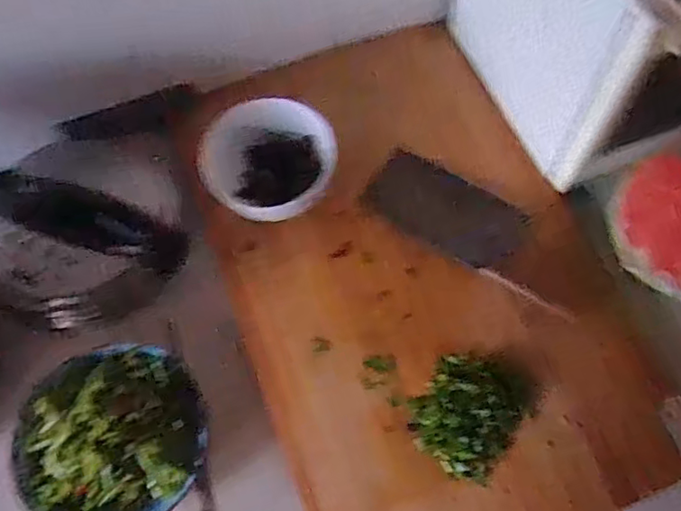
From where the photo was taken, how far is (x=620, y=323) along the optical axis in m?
0.631

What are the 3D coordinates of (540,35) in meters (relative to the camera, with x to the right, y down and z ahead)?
(0.221, -0.237, 0.648)

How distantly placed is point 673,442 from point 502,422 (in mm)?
190

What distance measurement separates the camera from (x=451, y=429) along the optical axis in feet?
1.907

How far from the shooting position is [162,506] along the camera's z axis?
0.593 m

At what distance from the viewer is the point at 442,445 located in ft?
1.911

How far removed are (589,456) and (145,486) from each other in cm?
46.6

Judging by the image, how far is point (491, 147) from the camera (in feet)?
2.467

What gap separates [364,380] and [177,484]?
0.223m

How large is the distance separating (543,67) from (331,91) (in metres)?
0.276

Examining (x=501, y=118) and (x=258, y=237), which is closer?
(x=258, y=237)

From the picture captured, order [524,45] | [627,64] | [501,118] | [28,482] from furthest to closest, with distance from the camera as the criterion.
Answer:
[501,118]
[524,45]
[28,482]
[627,64]

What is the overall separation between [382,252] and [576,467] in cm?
32.5

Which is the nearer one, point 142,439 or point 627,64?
point 627,64

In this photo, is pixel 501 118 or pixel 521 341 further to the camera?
pixel 501 118

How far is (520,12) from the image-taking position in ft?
2.210

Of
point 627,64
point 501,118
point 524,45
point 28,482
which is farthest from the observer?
point 501,118

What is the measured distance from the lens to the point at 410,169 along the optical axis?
29.01 inches

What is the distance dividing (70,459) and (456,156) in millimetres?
562

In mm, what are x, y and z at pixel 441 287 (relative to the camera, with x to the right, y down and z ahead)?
(122, 39, 680)

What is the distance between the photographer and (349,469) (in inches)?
23.08

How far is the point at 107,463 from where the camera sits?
586 mm

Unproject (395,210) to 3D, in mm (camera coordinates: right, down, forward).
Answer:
(71, -54, 728)
